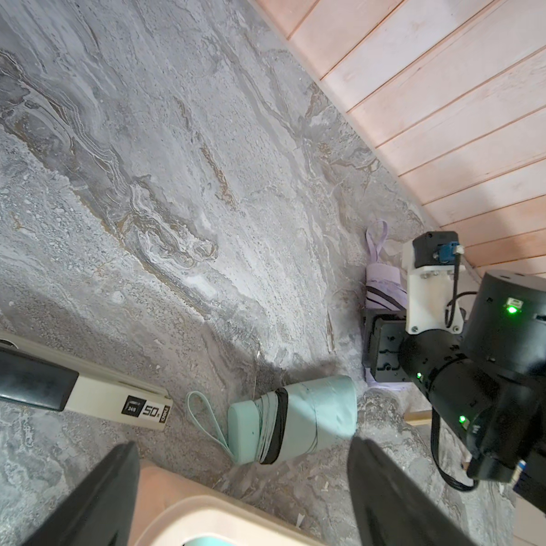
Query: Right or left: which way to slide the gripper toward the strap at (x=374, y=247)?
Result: The strap at (x=374, y=247)? right.
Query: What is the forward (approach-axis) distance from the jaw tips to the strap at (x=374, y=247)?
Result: About 362 mm.
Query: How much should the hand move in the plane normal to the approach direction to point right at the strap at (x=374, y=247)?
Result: Move the gripper 194 mm to the right and 77 mm down.
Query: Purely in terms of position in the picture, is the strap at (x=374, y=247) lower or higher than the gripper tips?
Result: In the picture, the strap at (x=374, y=247) appears higher than the gripper tips.
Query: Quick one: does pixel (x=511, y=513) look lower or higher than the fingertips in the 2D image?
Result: Pixel (x=511, y=513) is lower in the 2D image.
